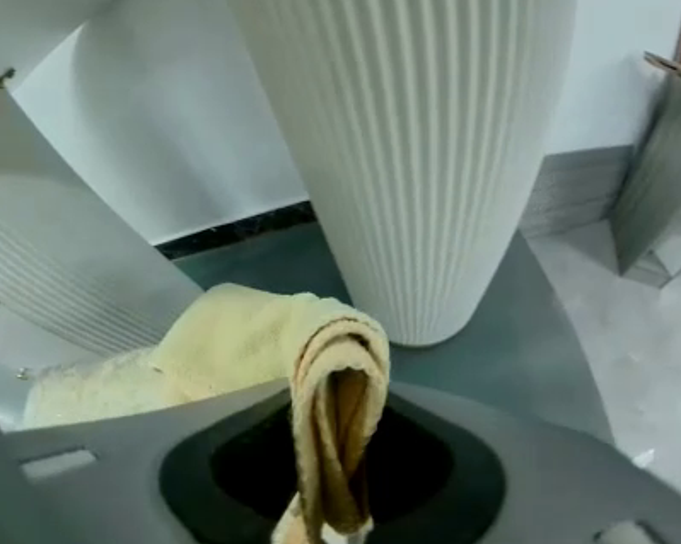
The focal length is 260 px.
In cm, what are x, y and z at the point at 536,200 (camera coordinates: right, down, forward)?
(68.8, -24.0, 75.7)

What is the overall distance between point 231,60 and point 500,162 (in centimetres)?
53.7

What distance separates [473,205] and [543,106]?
0.298 ft

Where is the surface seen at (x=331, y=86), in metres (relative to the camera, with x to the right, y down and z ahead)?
(-0.005, -0.109, 0.130)

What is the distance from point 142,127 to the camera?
468 mm

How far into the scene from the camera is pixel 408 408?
0.080 m

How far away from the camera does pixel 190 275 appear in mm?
795

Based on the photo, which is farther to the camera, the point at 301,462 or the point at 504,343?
the point at 504,343

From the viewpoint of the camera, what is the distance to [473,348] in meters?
0.492

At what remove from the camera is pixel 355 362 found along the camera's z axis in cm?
8.3

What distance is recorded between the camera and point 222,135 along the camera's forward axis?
20.99 inches

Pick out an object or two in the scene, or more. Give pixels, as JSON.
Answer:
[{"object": "yellow cloth", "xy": [226, 338]}]

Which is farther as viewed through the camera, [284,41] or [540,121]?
[540,121]

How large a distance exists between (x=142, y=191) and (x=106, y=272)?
378 millimetres

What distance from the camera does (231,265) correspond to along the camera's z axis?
773 mm

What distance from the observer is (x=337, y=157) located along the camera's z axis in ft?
0.599

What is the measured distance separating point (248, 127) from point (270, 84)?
0.438 meters

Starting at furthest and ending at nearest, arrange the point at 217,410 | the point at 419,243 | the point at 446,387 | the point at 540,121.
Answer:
the point at 446,387 > the point at 419,243 > the point at 540,121 > the point at 217,410
